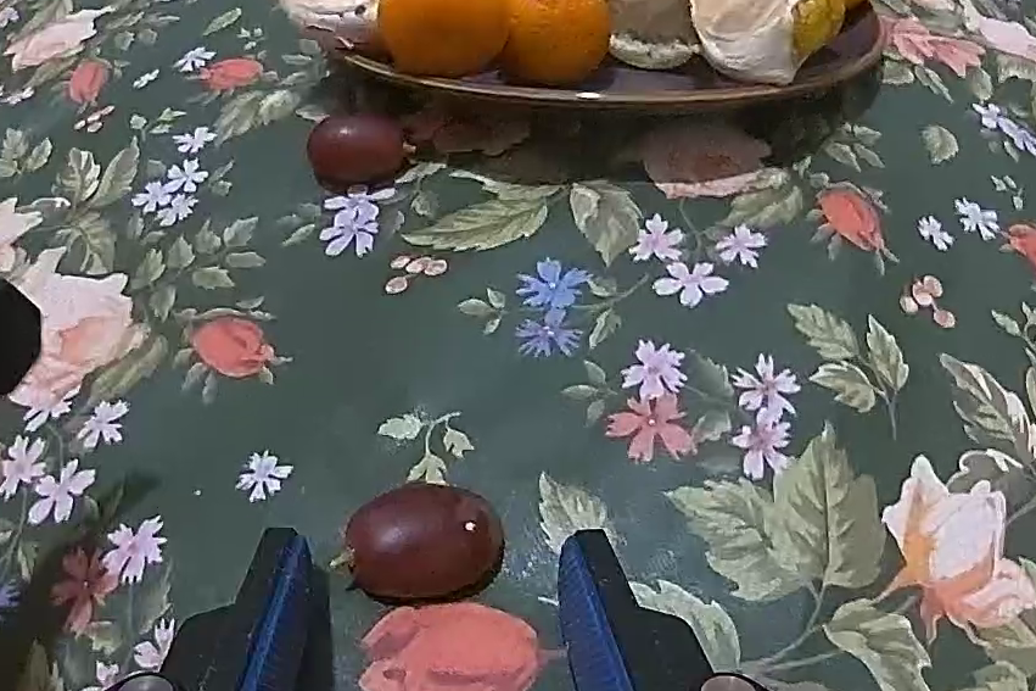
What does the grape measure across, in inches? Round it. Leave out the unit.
1
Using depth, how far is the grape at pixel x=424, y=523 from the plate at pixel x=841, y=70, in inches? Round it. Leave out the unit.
6
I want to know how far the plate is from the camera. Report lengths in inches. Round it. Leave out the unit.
7
